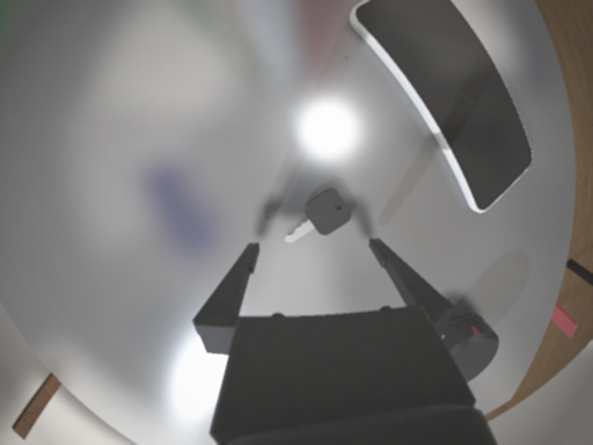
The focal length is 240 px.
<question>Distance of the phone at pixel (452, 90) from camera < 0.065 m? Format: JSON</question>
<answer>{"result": false}</answer>
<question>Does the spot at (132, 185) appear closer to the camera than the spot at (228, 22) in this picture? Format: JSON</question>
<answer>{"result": false}</answer>
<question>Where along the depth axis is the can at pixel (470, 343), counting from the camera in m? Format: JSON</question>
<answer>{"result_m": 0.141}</answer>
